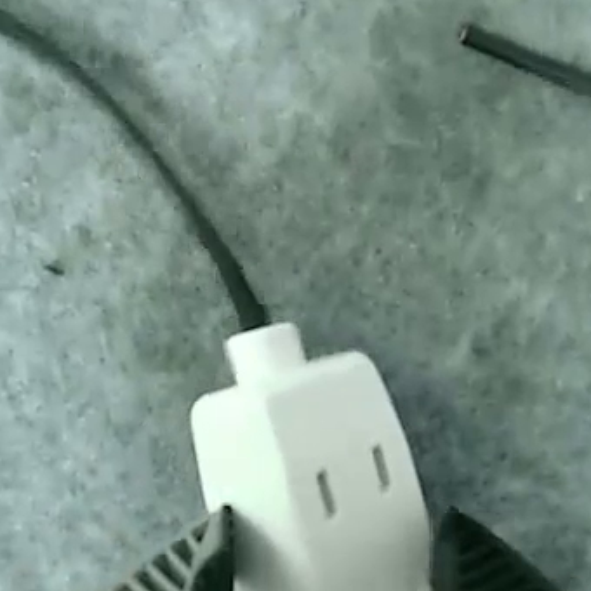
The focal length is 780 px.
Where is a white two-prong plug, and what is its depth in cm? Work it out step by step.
Pixel: (303, 449)
Endpoints: (235, 535), (420, 487)
Size in pixels = √((420 - 235)² + (535 - 487)²) = 191 px
Physical size ≈ 2.9 cm
Distance = focal length · physical size / size in pixels = 780 · 2.9 / 191 = 11.8 cm
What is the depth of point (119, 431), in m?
0.14
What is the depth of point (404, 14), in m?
0.13
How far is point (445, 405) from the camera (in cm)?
13.7
